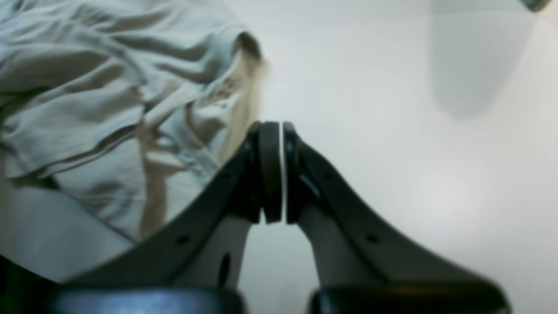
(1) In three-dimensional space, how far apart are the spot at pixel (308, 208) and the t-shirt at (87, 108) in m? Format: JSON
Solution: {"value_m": 0.283}
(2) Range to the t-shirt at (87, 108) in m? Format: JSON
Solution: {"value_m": 0.254}
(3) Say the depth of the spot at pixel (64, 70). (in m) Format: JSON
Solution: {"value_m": 0.269}
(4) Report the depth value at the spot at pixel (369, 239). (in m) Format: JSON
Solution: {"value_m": 0.059}
